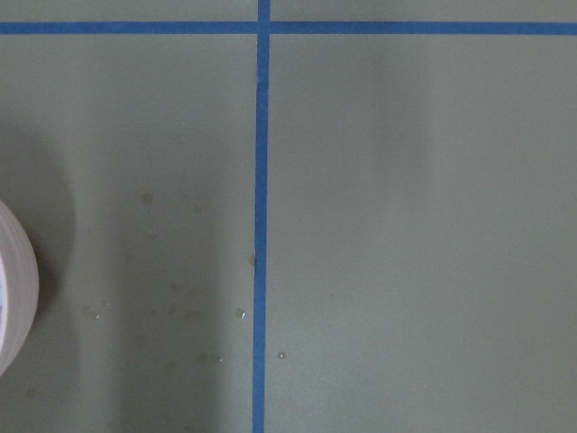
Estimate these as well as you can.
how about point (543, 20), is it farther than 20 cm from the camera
Yep
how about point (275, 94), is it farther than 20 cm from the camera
Yep
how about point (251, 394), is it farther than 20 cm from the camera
Yep
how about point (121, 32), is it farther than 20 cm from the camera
Yep
